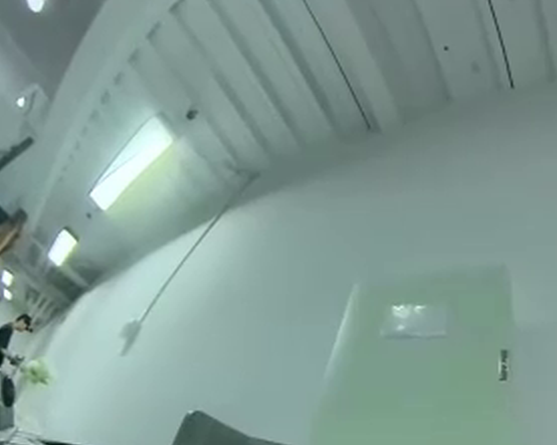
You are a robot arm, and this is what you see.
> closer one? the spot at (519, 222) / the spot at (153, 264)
spot at (519, 222)
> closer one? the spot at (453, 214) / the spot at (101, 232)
spot at (453, 214)
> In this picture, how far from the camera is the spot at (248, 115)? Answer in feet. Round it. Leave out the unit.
6
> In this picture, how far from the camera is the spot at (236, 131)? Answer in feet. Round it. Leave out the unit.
7
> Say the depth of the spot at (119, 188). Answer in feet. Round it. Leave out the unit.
7
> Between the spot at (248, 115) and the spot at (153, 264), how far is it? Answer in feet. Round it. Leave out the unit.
3
